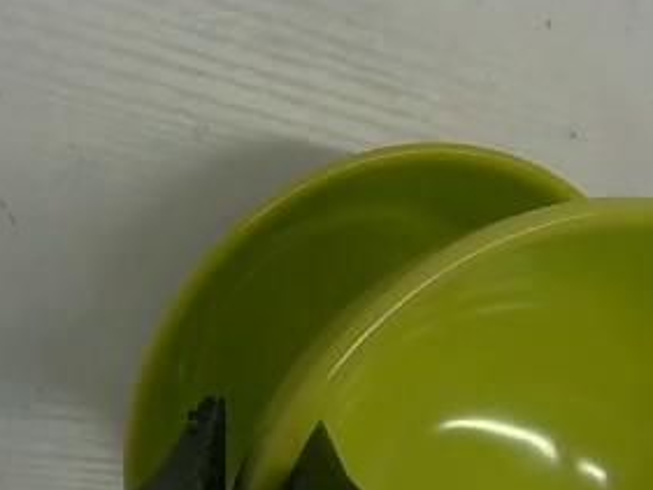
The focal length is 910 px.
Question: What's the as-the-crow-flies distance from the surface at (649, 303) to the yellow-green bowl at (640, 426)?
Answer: 3.0 centimeters

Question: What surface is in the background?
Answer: It is a whitish surface with a faint wood-grain look.

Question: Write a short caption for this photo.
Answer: A glossy green bowl held over another green dish on a pale surface.

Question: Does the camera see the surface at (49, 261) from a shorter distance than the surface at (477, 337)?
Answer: No

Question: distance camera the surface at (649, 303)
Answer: 14.6 centimeters

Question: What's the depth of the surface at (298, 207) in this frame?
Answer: 18.2 centimeters

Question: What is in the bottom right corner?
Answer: It is a shiny yellow-green bowl.

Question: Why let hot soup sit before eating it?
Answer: So it doesn't burn your mouth.

